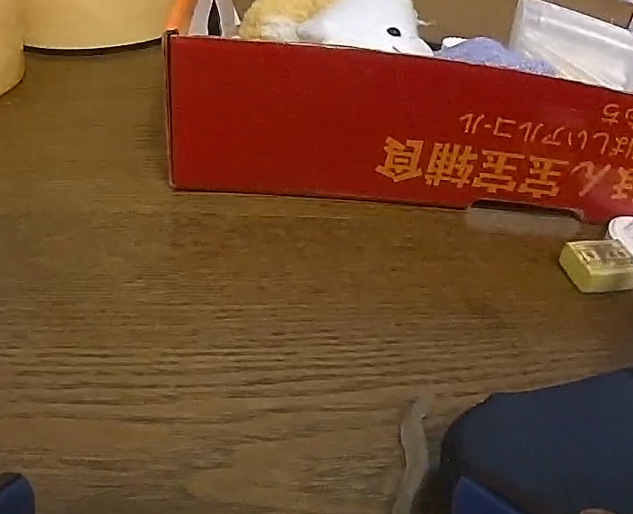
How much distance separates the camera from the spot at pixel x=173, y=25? 24.5 centimeters or so.
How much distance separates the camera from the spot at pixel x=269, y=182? 27.9 centimeters or so.
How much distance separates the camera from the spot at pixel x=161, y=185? 28.3 centimeters or so.
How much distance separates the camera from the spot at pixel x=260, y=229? 26.4 centimeters or so.
